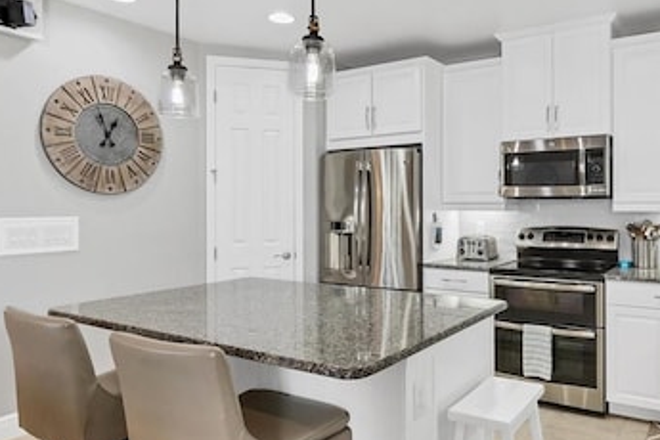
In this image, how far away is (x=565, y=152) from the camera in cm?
346

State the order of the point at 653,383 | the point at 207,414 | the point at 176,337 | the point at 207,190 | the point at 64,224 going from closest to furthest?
1. the point at 207,414
2. the point at 176,337
3. the point at 653,383
4. the point at 64,224
5. the point at 207,190

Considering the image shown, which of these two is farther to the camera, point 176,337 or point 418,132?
point 418,132

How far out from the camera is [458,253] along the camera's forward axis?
4.11 metres

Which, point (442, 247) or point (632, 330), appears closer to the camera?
point (632, 330)

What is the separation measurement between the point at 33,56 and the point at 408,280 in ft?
9.11

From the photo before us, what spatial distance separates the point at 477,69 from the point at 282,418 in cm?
309

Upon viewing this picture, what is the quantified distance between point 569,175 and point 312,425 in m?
2.61

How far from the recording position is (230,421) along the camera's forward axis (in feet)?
4.67

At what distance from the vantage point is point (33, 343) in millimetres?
1976

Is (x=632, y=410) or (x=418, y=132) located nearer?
(x=632, y=410)

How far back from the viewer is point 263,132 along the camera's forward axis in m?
4.36

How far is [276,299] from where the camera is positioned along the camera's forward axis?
94.0 inches

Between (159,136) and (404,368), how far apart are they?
2927 mm

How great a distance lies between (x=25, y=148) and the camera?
3.45 meters

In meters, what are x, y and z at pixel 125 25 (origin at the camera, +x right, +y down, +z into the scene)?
(-1.35, -1.32, 3.84)

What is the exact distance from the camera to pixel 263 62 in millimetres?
4325

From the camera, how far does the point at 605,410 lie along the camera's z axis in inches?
128

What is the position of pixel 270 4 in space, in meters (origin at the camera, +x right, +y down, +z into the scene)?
(-0.35, -1.33, 3.39)

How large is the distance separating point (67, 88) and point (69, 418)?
233 cm

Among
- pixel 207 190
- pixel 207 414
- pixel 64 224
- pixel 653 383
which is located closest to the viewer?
pixel 207 414

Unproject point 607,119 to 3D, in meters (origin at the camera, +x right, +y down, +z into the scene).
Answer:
(1.82, -0.66, 3.32)

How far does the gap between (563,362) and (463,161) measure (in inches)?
63.3
